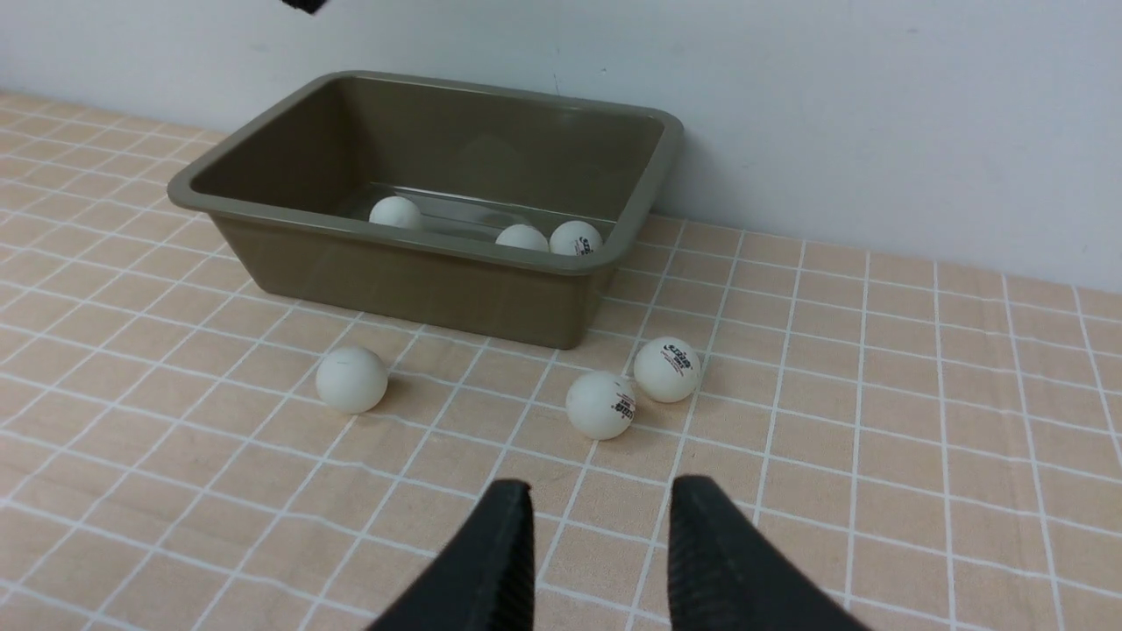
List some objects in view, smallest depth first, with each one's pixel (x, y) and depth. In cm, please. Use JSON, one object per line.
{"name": "white ball", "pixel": [600, 405], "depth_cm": 44.3}
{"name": "white ball", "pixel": [351, 380], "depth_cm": 46.2}
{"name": "white ball", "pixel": [668, 370], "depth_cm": 46.6}
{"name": "white ball", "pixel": [517, 236], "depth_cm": 57.3}
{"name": "white ball", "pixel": [575, 237], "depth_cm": 58.0}
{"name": "white ball", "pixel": [397, 211], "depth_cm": 59.7}
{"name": "olive green bin", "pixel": [386, 194], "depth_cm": 69.8}

